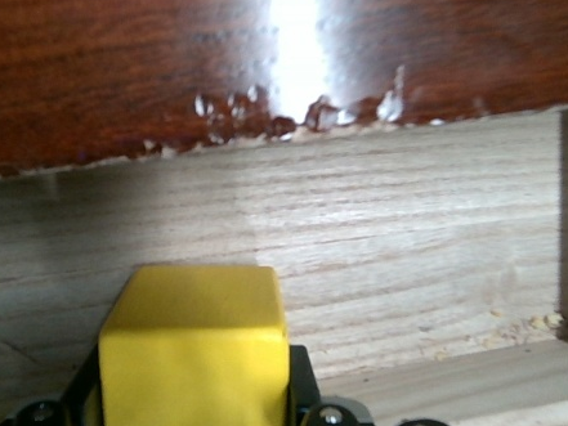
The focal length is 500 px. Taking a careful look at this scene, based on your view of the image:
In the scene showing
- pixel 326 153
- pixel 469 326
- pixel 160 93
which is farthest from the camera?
pixel 469 326

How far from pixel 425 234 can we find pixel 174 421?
0.121 meters

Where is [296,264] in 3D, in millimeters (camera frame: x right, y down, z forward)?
(4, 20, 193)

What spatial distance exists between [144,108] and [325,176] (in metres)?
0.111

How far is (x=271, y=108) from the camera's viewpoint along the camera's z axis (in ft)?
0.305

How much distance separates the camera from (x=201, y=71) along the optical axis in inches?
3.50

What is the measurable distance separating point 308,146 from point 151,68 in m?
0.105

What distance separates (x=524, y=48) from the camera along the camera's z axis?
10.4 centimetres

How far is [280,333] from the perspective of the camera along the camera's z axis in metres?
0.132

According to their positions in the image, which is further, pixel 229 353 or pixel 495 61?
pixel 229 353

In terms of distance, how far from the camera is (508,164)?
8.17 inches

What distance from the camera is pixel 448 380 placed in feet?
0.657

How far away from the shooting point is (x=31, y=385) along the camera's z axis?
0.176 metres

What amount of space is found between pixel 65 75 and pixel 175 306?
0.255 feet

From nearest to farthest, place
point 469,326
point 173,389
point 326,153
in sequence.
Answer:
point 173,389
point 326,153
point 469,326

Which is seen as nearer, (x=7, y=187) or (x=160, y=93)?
(x=160, y=93)

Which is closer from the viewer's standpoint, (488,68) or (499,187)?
(488,68)

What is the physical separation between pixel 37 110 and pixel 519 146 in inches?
7.30

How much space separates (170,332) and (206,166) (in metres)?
0.071

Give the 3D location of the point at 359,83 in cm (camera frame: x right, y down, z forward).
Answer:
(1.4, -2.5, 9.6)

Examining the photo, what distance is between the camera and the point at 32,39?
0.081m

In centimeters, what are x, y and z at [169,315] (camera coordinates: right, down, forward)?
(-3.2, 2.8, 13.6)

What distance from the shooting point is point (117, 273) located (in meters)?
0.178
